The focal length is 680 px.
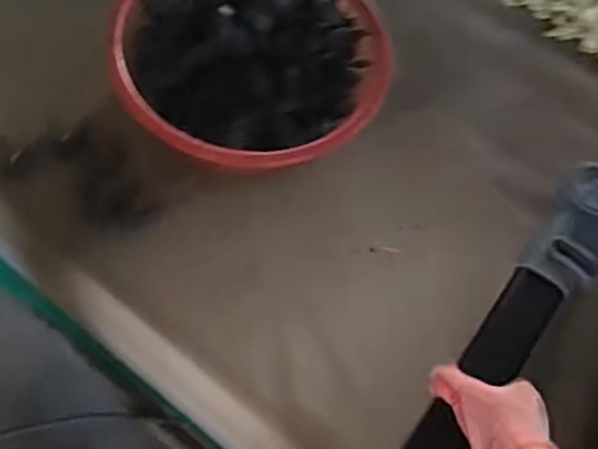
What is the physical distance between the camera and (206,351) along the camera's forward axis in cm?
66.7

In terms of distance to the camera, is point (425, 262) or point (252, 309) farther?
point (425, 262)

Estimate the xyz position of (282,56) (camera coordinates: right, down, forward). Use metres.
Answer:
(-0.020, -0.191, 0.766)

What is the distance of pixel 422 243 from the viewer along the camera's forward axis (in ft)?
2.617

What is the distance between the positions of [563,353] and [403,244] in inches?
7.54

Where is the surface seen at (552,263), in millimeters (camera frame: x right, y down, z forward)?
(247, 37, 712)

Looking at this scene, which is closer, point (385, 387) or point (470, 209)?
point (385, 387)

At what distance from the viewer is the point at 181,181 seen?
717 millimetres

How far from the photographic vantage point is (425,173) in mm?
799

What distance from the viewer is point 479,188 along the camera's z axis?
0.803 metres

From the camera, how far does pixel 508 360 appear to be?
2.236 ft

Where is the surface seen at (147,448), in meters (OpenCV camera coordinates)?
(-0.292, 0.426, 1.315)

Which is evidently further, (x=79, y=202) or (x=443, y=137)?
(x=443, y=137)

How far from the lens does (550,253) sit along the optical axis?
0.719 meters

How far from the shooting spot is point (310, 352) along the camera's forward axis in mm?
676

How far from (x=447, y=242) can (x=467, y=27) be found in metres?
0.319

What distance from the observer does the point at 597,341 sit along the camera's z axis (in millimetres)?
709

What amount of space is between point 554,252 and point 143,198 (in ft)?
1.375

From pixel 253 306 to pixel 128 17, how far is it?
1.108ft

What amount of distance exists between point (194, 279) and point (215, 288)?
23 mm

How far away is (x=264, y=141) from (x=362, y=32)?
16.8 cm
